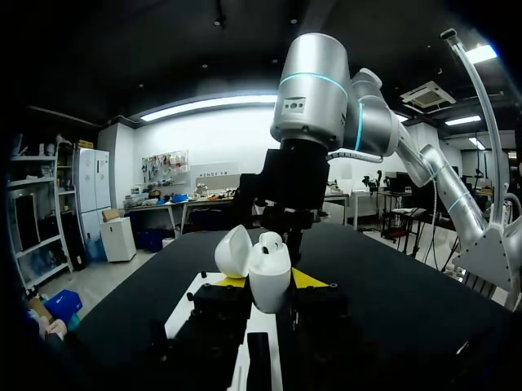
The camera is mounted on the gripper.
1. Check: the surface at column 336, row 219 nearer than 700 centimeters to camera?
yes
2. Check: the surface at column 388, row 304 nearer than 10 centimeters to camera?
no
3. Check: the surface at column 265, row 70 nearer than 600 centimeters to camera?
yes
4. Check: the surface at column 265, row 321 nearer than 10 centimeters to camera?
no
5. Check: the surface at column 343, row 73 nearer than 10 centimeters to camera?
no
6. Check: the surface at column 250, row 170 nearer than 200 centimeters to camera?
no
